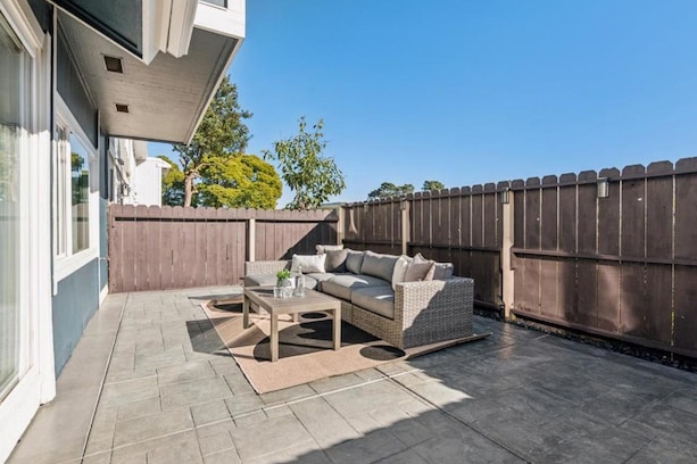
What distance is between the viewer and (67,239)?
12.1 ft

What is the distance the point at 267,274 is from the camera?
5.55 metres

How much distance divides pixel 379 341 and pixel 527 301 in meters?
2.16

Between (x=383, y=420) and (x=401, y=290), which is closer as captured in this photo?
(x=383, y=420)

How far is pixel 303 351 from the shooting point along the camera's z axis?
354 cm

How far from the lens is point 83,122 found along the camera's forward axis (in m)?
4.22

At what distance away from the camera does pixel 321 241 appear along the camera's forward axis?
8678 mm

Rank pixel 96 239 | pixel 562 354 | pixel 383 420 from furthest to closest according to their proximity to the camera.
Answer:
pixel 96 239
pixel 562 354
pixel 383 420

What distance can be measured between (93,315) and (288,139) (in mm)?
6928

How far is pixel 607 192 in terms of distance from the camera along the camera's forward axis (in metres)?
3.86

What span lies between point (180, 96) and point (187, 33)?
6.47 ft

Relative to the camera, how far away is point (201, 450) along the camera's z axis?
6.44 ft

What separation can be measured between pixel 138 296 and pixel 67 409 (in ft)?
14.3

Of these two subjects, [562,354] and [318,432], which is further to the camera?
[562,354]

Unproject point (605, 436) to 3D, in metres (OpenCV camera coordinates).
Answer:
(1.54, 1.23, 2.15)

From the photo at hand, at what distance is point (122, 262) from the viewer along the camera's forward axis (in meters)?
6.66

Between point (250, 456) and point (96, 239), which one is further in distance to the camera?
point (96, 239)

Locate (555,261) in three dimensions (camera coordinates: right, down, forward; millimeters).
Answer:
(2516, 356, 4365)

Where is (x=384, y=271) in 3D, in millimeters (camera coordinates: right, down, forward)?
(512, 557, 5036)

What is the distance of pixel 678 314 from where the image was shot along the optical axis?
3.35 meters

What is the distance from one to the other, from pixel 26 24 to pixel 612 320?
18.0 feet

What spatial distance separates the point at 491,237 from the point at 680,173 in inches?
83.6

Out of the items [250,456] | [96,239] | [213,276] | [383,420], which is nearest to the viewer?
[250,456]
